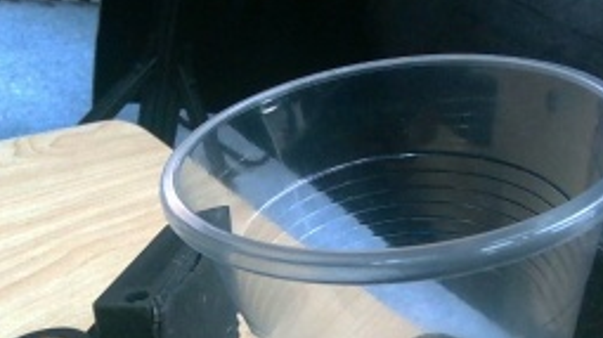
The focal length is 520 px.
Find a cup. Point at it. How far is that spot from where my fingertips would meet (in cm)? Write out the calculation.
Where the fingertips would meet: at (388, 264), depth ≈ 11.4 cm
Cup: at (419, 178), depth ≈ 12.9 cm
Forward = object depth − fingertip depth = 12.9 − 11.4 = 1.5 cm
Right of the fingertips ≈ 0.9 cm
Down from the fingertips ≈ -2.0 cm
Straight-line distance = √(forward² + right² + down²) = √(1.5² + 0.9² + (-2.0)²) = 2.7 cm
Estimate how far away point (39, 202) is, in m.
0.356
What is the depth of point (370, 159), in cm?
12.8
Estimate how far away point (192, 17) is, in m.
1.290
